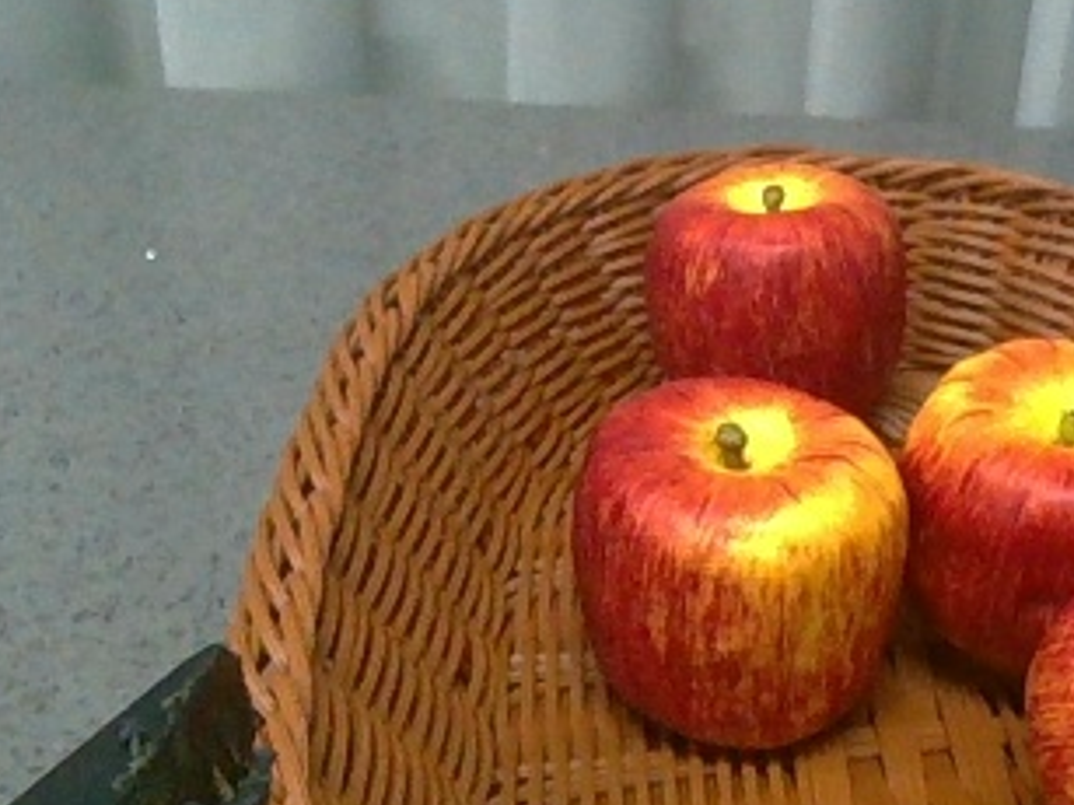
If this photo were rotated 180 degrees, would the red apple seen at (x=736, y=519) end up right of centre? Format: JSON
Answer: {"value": "no"}
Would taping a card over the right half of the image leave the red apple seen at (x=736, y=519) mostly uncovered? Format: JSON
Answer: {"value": "no"}
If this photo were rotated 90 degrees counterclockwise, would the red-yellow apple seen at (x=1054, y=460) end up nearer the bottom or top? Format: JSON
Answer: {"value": "top"}
